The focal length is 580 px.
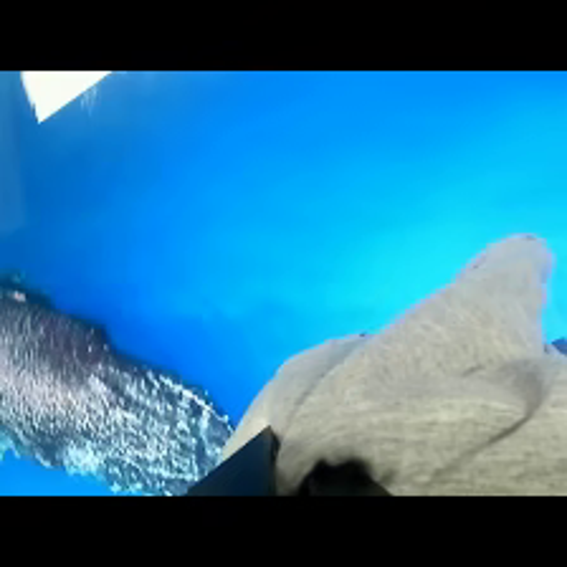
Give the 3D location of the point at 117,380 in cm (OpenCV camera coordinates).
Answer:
(-12.1, 6.1, 54.5)

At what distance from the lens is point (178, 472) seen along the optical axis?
21.39 inches

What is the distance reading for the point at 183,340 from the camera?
1.730 feet

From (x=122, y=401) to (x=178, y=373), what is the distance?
2.39 inches

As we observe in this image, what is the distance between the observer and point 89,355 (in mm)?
547

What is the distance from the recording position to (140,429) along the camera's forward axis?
0.545m

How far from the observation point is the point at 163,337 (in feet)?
1.744

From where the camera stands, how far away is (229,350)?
0.518 m

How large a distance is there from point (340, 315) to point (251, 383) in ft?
0.331

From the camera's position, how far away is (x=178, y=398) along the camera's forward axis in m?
0.535

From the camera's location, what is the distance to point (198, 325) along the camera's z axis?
1.711 feet

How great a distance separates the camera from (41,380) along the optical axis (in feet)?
1.793

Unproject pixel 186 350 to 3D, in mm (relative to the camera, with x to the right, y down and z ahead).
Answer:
(-55, 31, 528)

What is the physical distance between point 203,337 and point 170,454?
0.381ft

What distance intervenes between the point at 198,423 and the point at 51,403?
142mm

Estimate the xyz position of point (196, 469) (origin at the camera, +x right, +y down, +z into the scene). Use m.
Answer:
(-0.047, 0.143, 0.540)

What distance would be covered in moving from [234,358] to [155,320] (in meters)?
0.081
